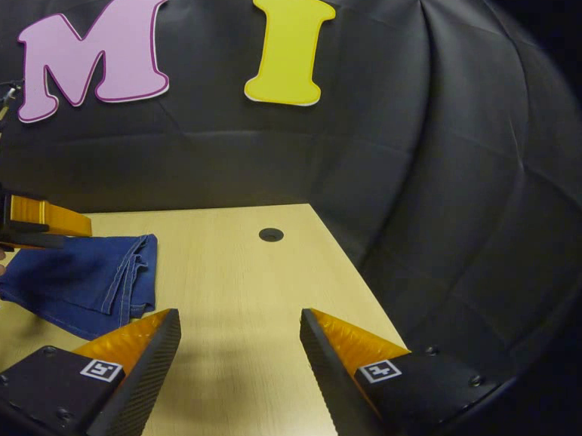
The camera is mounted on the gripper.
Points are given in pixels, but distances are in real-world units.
Measured point to point, the spot at (355, 115) and the spot at (197, 338) are 55.5 centimeters apart.
In this image, the spot at (355, 115) is behind the spot at (330, 376) by roughly 39.1 centimeters.
In this image, the depth of the spot at (177, 204) is roughly 54.1 centimeters.
The spot at (177, 75) sits 33.1 centimeters from the camera.
The depth of the spot at (260, 185) is 56.0 centimeters.
From the viewpoint of this photo, the spot at (115, 373) is 5.3 centimeters away.
